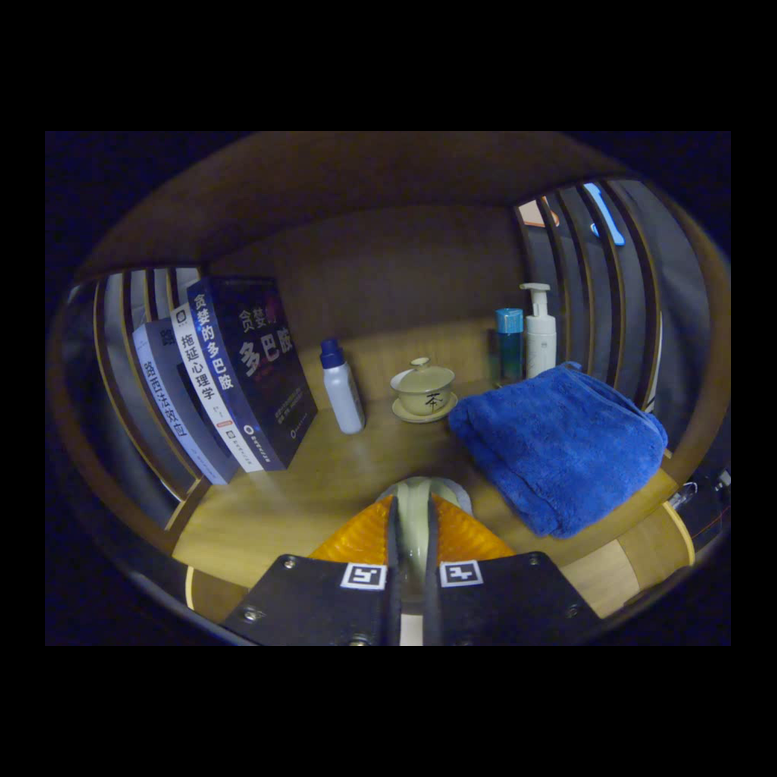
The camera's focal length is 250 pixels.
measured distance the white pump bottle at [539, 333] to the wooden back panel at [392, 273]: 23.0 centimetres
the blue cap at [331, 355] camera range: 28.7 centimetres
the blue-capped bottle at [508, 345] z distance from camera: 29.9 centimetres
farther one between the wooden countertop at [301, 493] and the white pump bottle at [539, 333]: the white pump bottle
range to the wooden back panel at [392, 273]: 33.2 centimetres
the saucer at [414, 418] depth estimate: 30.4 centimetres
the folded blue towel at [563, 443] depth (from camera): 14.3 centimetres
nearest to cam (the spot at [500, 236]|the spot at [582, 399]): the spot at [582, 399]
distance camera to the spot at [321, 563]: 6.0 centimetres
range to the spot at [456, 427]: 22.9 centimetres
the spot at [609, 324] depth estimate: 18.3 centimetres
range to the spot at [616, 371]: 18.5 centimetres
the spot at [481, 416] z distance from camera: 19.9 centimetres
